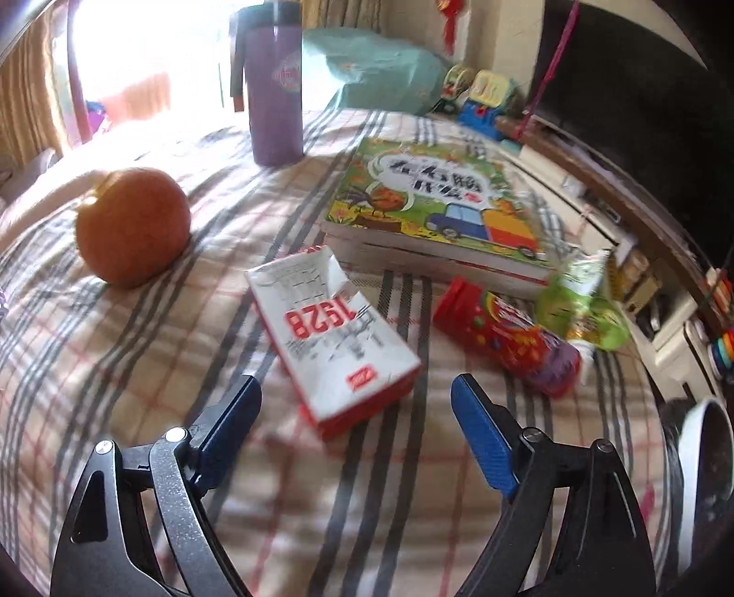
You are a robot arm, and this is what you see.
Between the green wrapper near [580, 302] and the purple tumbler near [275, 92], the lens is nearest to the green wrapper.
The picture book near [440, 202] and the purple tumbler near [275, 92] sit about 7.9in from each other.
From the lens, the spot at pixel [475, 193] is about 8.3in away.
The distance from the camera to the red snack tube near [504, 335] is 5.0in.
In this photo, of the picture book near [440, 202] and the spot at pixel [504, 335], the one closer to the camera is the spot at pixel [504, 335].
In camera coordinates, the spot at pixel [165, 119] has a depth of 87.1in.
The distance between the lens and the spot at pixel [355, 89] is 43.4in.
